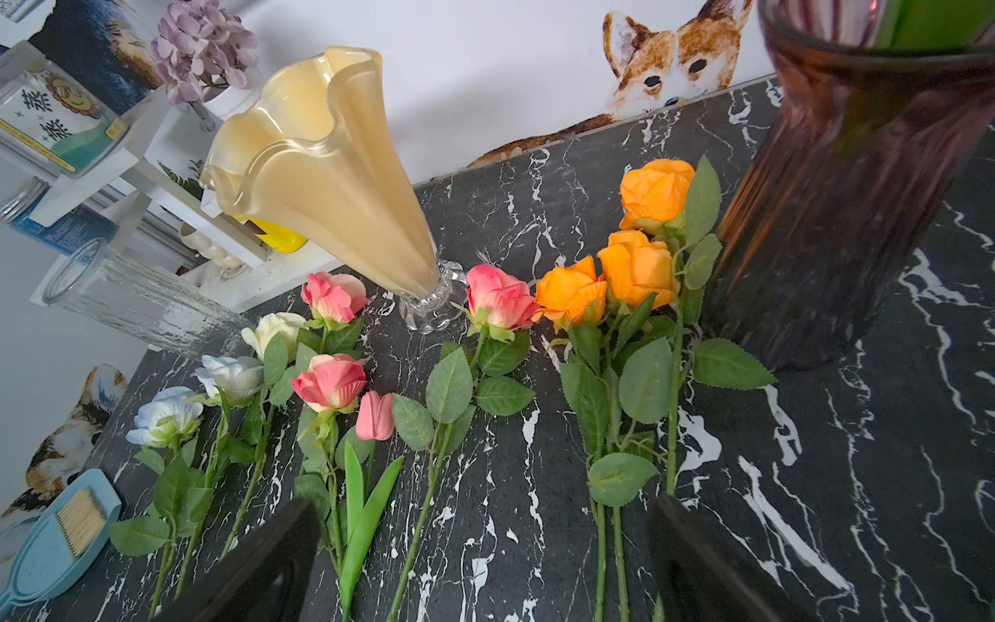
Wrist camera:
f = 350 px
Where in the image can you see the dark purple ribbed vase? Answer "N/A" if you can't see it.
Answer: (851, 189)
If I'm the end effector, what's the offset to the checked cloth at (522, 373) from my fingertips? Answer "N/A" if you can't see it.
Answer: N/A
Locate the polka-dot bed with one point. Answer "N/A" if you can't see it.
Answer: N/A
